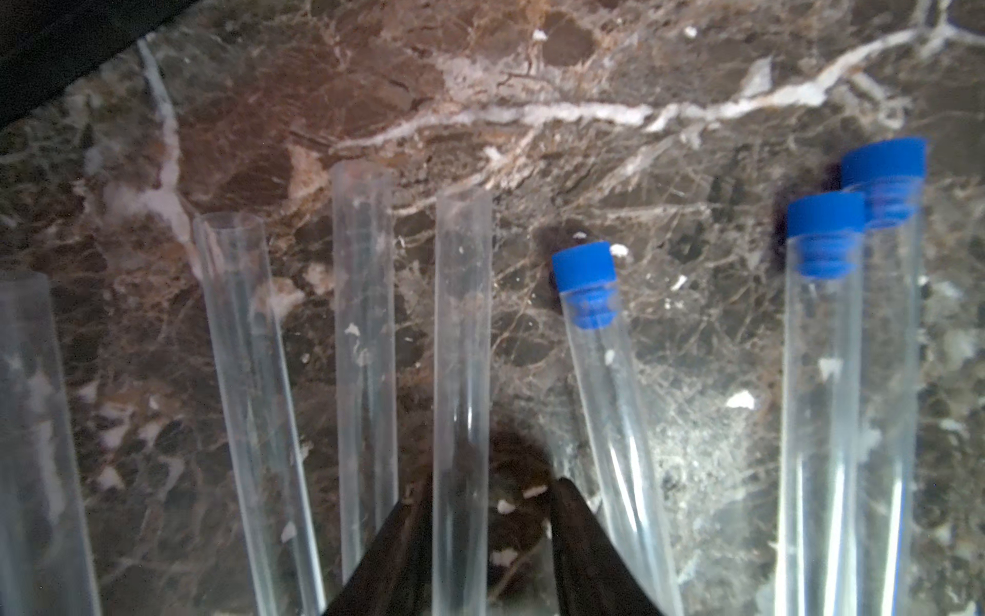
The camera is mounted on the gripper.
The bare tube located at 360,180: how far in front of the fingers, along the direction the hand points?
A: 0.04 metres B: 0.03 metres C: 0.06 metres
A
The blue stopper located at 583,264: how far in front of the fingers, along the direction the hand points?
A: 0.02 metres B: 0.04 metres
A
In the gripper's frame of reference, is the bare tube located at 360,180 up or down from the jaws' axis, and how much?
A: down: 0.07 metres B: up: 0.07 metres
B
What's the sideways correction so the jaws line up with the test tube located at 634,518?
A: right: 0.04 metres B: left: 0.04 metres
A
